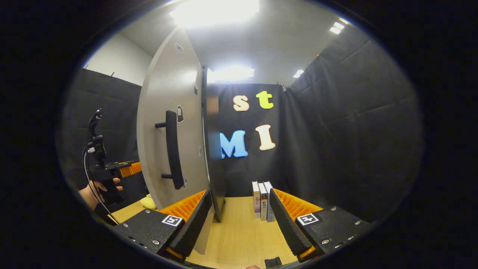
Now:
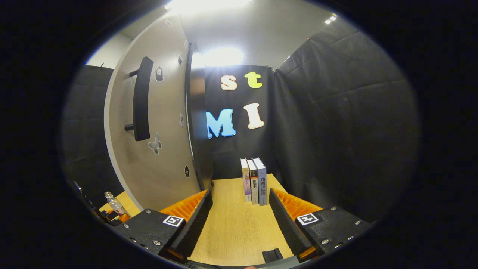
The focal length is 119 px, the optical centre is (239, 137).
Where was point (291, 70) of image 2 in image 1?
[301, 90]
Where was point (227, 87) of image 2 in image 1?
[239, 108]
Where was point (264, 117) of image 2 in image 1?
[275, 139]
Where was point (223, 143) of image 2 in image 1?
[235, 163]
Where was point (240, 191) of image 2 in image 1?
[250, 209]
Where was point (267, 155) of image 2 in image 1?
[277, 176]
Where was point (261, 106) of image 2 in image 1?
[272, 128]
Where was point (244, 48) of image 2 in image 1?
[255, 66]
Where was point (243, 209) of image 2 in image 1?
[252, 226]
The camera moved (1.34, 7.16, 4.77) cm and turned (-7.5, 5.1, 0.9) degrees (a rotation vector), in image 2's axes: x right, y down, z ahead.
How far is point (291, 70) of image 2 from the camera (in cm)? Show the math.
In image 1: (301, 90)
Lens distortion: too large to triangulate
Depth by eye ≈ 88.3 cm
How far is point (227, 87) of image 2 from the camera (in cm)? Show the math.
In image 1: (239, 108)
Lens distortion: too large to triangulate
Depth by eye ≈ 113.6 cm
